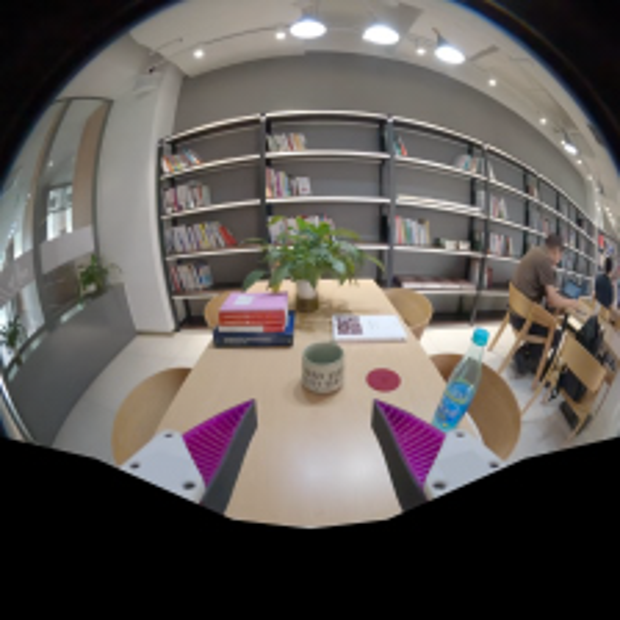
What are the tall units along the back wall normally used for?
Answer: They are shelves used for storing and displaying books.
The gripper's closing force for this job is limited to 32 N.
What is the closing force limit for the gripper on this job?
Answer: 32 N
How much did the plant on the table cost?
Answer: I can't tell the plant's price from a photo.
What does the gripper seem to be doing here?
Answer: It seems to be getting ready to handle something on the table, perhaps the cup in front of it.
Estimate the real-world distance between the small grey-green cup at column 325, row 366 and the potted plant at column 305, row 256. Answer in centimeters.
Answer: About 44.8 centimetres, straight-line.
